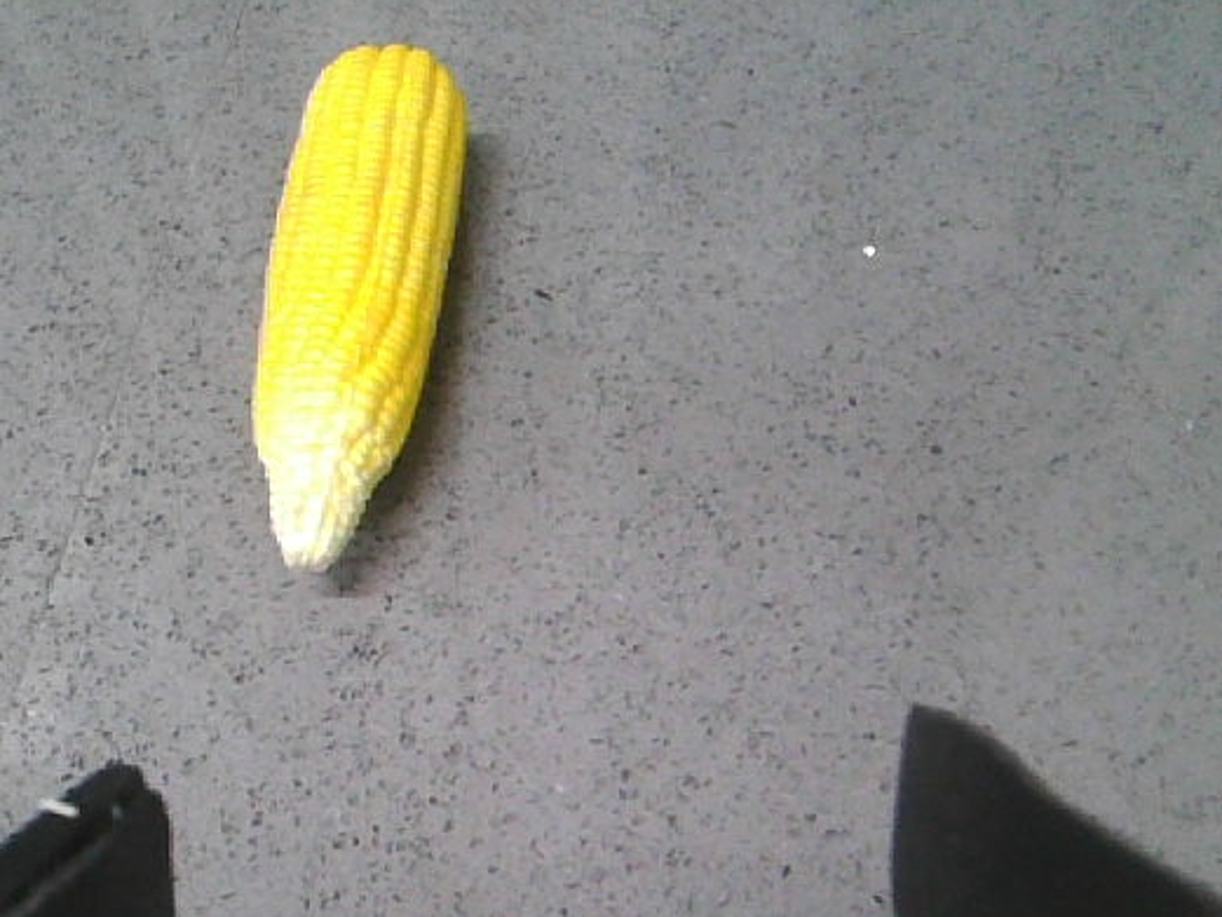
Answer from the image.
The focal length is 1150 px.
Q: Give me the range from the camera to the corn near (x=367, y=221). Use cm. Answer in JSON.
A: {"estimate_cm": 31.5}
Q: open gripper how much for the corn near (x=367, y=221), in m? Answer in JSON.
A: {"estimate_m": 0.046}
